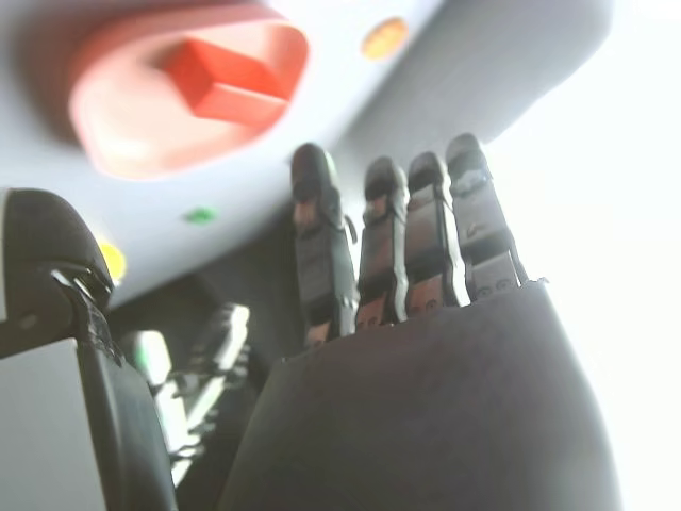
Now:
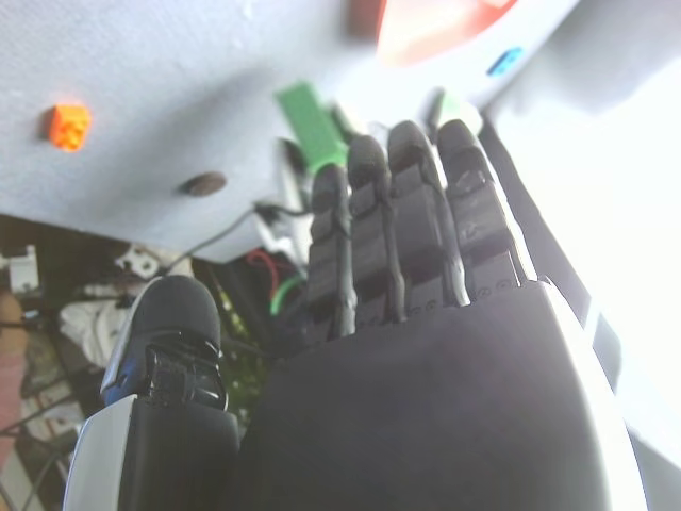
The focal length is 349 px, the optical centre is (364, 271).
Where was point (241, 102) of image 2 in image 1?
out of view
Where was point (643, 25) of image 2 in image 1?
[417, 138]
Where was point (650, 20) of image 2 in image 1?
[422, 136]
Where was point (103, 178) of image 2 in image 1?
out of view
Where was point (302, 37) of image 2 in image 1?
out of view
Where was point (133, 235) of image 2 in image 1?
out of view
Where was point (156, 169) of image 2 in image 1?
out of view
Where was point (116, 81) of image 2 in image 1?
out of view
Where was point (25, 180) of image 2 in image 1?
out of view
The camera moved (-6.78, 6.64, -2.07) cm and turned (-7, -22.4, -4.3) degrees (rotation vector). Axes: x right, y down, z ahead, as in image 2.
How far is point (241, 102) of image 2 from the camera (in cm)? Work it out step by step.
In image 1: out of view, so can't triangulate
Depth ≈ 29.1 cm
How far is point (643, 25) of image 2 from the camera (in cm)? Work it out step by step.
In image 1: (417, 138)
Lens distortion: too large to triangulate
Depth ≈ 36.0 cm
